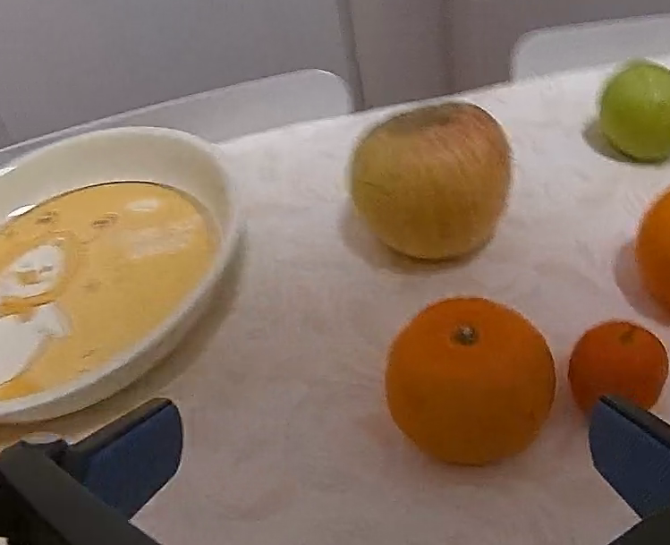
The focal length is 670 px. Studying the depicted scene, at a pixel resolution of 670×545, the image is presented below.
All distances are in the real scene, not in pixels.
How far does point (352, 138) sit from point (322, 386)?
174 mm

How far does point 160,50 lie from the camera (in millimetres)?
1230

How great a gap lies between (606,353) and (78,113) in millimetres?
1288

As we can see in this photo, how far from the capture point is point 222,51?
4.113 ft

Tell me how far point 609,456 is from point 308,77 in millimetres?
306

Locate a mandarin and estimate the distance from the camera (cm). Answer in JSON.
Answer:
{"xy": [619, 364], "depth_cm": 21.6}

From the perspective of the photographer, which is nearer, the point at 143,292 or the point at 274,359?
the point at 274,359

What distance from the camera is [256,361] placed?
0.920 feet

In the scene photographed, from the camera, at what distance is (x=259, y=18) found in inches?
47.90

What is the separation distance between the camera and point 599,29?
1.251ft

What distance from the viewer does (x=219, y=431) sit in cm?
25.7

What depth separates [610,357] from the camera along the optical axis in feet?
0.717

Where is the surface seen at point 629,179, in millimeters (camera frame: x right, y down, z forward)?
(155, -49, 327)

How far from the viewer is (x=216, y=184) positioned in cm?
33.3

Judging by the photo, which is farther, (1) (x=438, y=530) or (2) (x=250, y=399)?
(2) (x=250, y=399)

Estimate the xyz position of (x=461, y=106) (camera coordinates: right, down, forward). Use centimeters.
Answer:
(5.5, -7.4, 28.7)

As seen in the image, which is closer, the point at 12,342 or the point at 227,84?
the point at 12,342

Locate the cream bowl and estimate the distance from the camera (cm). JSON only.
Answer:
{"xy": [58, 259], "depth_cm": 34.1}

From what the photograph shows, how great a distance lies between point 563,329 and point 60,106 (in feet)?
4.129
